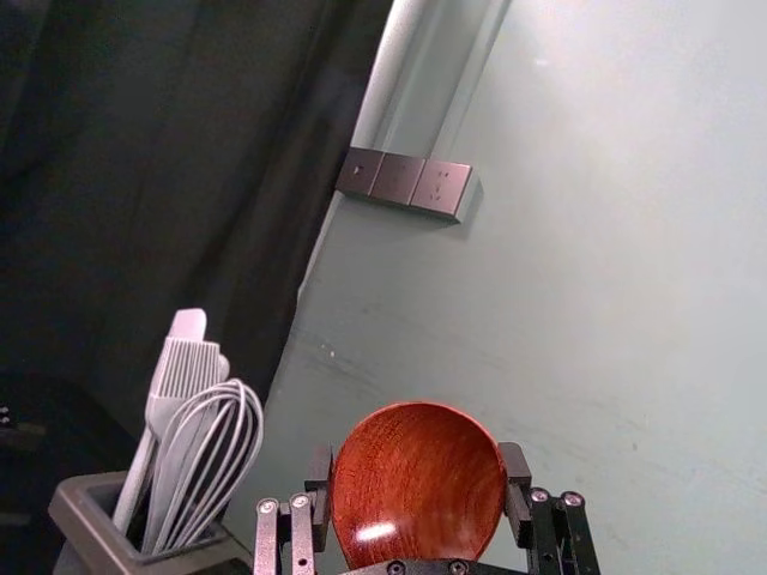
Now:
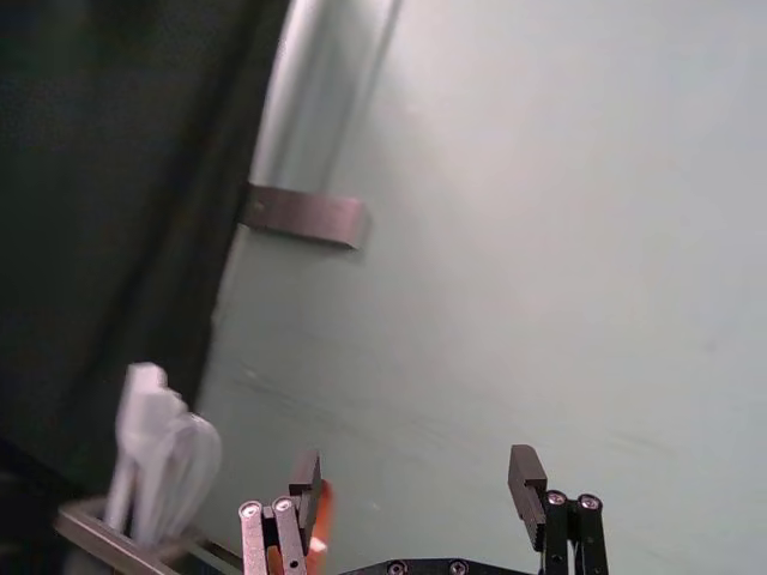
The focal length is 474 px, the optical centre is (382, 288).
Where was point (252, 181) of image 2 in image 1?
[353, 144]
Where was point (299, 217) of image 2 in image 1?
[399, 184]
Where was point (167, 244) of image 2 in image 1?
[257, 205]
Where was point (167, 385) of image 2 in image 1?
[245, 354]
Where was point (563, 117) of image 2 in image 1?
[751, 63]
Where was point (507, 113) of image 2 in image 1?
[667, 61]
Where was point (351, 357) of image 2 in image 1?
[444, 346]
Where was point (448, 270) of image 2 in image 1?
[572, 252]
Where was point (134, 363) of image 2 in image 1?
[215, 327]
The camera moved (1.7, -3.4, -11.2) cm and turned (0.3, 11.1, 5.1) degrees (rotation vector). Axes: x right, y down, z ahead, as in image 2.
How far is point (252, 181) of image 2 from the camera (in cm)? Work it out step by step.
In image 1: (353, 144)
Lens distortion: small
With the camera's turn undone = (353, 144) rotated by (-0.3, -11.1, -5.1) degrees = (246, 149)
Parallax in y = 149 − 181 = -32 px
Pixels from centre = 149 − 288 = -139 px
Depth = (focal length × move down − pixels from centre × move ahead) / parallax = (474 × (-3.4) − (-139) × (-11.2)) / (-32) = (-1611.6 − 1556.8) / (-32) = -3168.4 / (-32) = 99.0 cm
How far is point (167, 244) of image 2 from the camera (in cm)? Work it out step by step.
In image 1: (257, 205)
Lens distortion: small
With the camera's turn undone = (257, 205) rotated by (-0.3, -11.1, -5.1) degrees = (145, 218)
Parallax in y = 218 − 244 = -26 px
Pixels from centre = 218 − 288 = -70 px
Depth = (focal length × move down − pixels from centre × move ahead) / parallax = (474 × (-3.4) − (-70) × (-11.2)) / (-26) = (-1611.6 − 784) / (-26) = -2395.6 / (-26) = 92.1 cm
